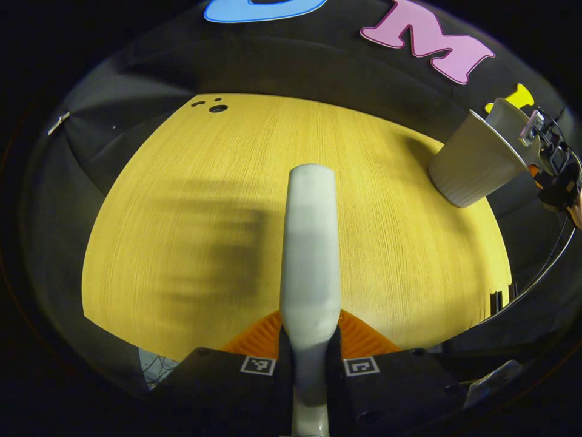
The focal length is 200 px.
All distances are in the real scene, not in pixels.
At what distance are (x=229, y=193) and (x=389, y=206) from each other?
280 millimetres

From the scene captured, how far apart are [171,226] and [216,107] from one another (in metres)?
0.410

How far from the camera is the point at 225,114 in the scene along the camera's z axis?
1.379ft

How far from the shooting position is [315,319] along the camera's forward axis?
9.7cm

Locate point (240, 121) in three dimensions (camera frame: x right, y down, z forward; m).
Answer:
(-0.128, -0.268, 0.408)

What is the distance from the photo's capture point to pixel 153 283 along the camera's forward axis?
0.210 metres

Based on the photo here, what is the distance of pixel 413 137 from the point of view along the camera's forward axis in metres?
0.484

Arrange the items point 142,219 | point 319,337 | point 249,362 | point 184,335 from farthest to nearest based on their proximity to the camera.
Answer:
point 142,219 → point 184,335 → point 319,337 → point 249,362

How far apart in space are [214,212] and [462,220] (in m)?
0.533

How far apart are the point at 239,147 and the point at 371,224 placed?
30.0 centimetres

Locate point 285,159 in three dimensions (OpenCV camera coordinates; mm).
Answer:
(-11, -127, 352)

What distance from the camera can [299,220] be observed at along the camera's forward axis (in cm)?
12.7

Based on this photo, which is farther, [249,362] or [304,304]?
[304,304]

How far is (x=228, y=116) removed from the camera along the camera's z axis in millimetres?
414

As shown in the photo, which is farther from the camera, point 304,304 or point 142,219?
point 142,219

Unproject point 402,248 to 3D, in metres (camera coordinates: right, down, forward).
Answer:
(0.184, 0.057, 0.281)

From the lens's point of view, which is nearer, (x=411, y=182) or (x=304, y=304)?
(x=304, y=304)

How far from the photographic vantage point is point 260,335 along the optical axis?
0.313 ft

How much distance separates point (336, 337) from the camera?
0.092 metres

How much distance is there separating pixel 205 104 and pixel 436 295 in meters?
0.771

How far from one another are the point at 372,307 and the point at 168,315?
28.5cm

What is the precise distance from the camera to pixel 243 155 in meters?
0.346

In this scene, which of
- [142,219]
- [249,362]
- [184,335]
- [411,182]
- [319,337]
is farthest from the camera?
[411,182]
